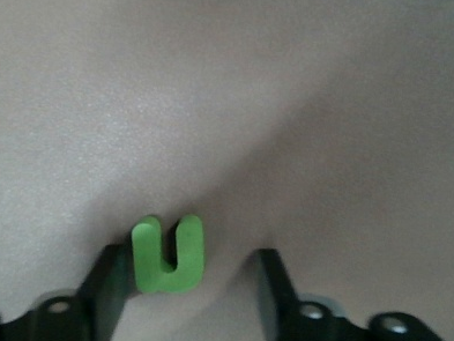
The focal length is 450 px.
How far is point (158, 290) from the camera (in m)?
0.156
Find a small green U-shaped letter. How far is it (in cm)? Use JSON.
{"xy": [155, 275], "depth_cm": 14.8}
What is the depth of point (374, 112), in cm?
14.8
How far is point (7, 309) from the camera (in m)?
0.158
